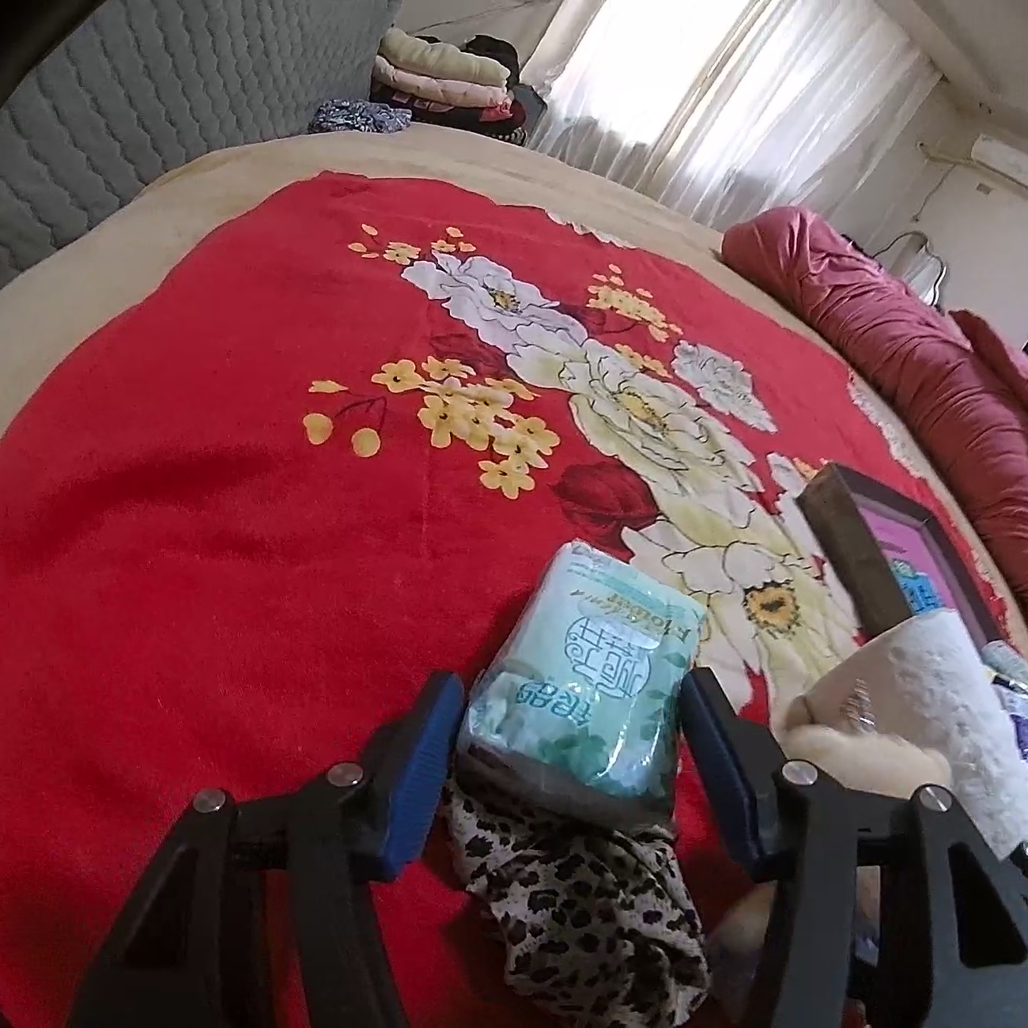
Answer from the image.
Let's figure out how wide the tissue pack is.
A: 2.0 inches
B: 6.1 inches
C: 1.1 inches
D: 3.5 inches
A
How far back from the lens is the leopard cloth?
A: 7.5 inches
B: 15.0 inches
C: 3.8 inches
C
